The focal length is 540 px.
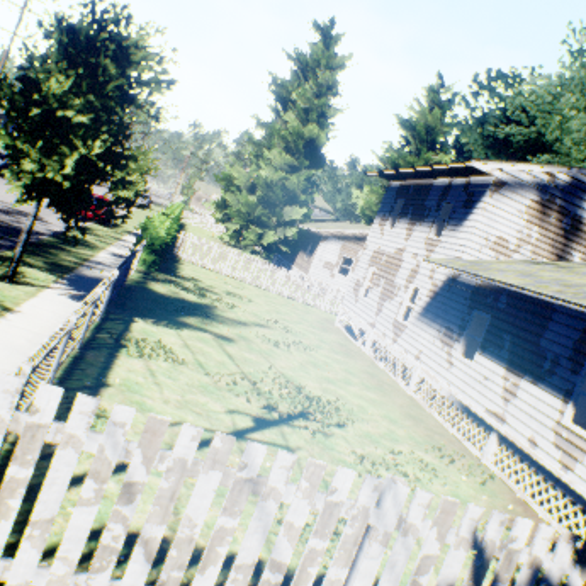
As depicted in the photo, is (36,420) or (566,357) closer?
(36,420)

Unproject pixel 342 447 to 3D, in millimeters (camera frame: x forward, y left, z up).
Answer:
(11498, -1042, -3159)

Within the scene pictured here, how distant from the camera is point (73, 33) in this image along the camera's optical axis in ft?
40.7

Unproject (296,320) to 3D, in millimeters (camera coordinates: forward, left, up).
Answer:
(25571, -200, -1187)

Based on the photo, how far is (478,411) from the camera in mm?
14720

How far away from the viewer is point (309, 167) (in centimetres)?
4723

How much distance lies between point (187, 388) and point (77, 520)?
22.3 feet

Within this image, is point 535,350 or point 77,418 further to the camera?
point 535,350

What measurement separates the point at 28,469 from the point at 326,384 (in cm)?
1198

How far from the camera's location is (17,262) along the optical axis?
44.2 feet

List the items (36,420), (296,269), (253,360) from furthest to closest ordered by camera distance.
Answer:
(296,269) > (253,360) > (36,420)

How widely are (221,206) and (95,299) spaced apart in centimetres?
4546

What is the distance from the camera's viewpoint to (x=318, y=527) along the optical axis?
5120 mm

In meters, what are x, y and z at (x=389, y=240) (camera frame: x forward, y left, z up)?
(25.10, -4.55, 2.52)

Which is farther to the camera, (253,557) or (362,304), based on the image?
(362,304)

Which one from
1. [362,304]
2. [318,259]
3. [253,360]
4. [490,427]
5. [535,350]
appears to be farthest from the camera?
[318,259]

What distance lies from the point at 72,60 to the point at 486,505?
44.1ft

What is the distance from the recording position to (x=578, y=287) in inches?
504

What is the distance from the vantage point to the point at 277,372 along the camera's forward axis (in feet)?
50.2

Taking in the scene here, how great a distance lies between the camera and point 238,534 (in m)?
7.13

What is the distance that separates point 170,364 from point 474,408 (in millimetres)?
8213

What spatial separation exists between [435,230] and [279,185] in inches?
1012

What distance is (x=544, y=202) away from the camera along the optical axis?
60.7 ft
